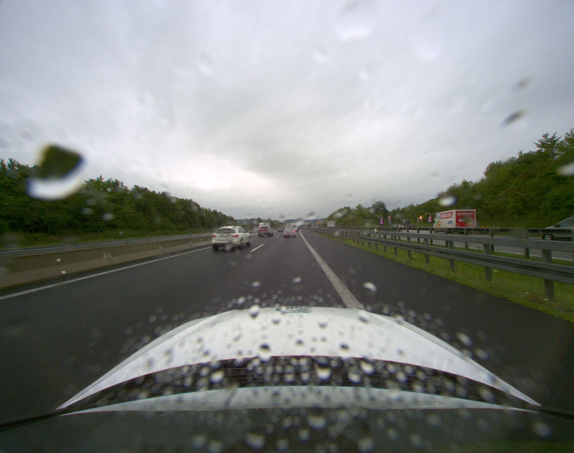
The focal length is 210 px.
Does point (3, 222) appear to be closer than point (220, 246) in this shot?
No

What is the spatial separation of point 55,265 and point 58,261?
195mm

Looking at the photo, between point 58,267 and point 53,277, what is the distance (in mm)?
419

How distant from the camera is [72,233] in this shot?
32156mm

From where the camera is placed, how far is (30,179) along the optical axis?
95.6 ft

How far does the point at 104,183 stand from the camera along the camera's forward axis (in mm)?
41020

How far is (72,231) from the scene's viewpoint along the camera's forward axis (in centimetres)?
3297

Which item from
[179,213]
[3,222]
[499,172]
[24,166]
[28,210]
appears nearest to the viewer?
[3,222]

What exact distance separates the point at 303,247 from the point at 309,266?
7547mm

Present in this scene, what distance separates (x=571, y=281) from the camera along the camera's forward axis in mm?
3700

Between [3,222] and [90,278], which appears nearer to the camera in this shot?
[90,278]

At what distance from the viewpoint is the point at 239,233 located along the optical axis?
572 inches

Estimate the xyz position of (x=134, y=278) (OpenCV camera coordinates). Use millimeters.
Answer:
(-4828, 1628, 6638)

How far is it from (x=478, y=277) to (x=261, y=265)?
680 cm

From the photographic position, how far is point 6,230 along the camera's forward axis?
24182mm

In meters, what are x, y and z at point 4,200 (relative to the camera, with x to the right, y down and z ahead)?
(-34.44, -2.99, 25.85)

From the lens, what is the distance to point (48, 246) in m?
24.3

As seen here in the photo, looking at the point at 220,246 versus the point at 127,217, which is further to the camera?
the point at 127,217

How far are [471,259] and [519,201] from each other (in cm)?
3706

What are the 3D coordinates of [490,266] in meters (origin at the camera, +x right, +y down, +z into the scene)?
(4.86, 0.98, 5.22)

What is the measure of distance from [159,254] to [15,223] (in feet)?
95.4

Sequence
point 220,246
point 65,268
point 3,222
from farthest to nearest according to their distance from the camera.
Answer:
1. point 3,222
2. point 220,246
3. point 65,268

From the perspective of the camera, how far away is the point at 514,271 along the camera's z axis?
4641 mm
